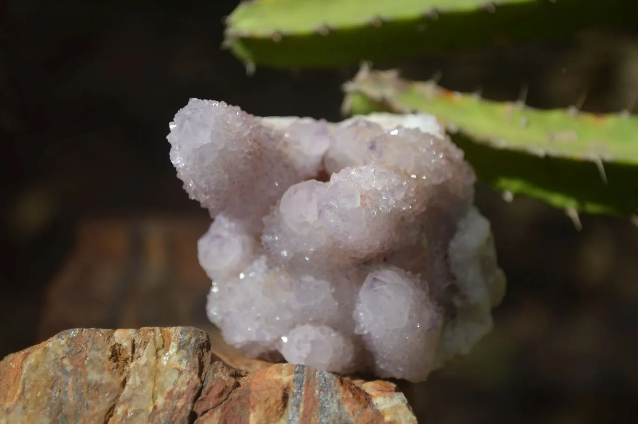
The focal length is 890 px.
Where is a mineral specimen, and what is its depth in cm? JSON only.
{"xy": [339, 239], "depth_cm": 15.4}
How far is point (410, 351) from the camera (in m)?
0.158
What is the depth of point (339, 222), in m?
0.152
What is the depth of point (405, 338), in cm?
15.7
